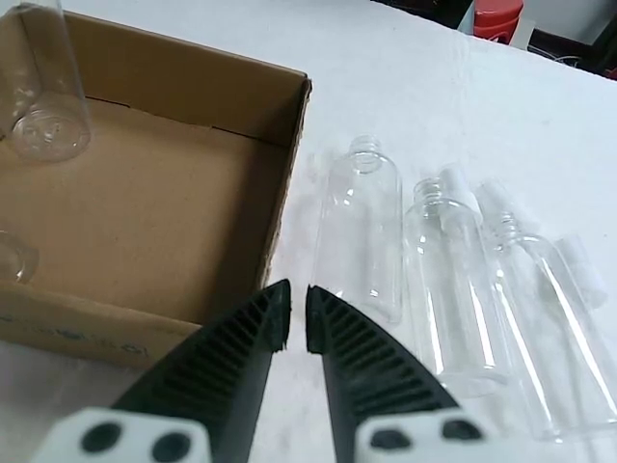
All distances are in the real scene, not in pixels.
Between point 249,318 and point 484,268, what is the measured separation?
171 mm

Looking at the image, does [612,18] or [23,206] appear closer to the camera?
[23,206]

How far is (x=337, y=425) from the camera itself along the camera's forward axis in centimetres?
9.1

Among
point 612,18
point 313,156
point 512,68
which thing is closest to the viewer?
point 313,156

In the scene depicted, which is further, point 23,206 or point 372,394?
point 23,206

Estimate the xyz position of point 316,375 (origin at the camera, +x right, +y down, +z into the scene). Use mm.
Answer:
(6, 67, 194)

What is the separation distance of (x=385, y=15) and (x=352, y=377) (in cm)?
36.5

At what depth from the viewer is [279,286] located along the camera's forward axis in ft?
0.44

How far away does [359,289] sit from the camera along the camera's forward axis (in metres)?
0.22

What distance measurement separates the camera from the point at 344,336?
10.9 centimetres

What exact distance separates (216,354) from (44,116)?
20.2 centimetres

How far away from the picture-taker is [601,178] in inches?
11.94

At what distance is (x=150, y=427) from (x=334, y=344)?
0.05m

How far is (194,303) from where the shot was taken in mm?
199

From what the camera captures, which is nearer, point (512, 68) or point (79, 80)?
point (79, 80)

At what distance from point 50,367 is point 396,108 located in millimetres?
258

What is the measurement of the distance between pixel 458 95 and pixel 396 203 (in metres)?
0.13

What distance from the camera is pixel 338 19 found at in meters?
0.37

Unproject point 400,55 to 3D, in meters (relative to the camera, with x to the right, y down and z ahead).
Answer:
(0.077, -0.136, 0.352)

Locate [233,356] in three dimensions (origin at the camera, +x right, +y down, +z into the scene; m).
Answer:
(-0.016, 0.030, 0.100)

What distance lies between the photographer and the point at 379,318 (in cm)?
21.5

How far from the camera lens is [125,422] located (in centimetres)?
7.5

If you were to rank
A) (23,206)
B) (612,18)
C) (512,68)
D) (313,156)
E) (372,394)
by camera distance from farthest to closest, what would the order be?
(612,18) → (512,68) → (313,156) → (23,206) → (372,394)
